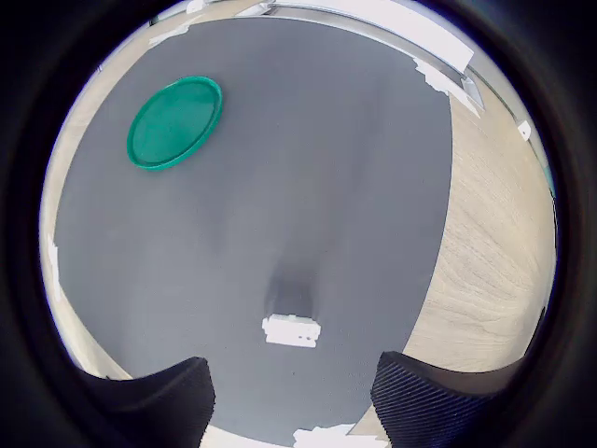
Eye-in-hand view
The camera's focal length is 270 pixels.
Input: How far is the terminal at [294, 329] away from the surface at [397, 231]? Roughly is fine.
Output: roughly 86 mm
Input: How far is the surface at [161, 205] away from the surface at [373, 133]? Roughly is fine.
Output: roughly 149 mm
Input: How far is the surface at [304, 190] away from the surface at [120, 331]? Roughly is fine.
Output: roughly 175 mm
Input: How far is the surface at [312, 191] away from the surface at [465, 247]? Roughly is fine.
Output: roughly 122 mm
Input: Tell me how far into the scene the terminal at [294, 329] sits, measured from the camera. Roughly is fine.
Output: Approximately 120 mm.
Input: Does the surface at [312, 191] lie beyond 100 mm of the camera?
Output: Yes.
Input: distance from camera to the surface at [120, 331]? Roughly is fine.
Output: It's roughly 129 mm from the lens.
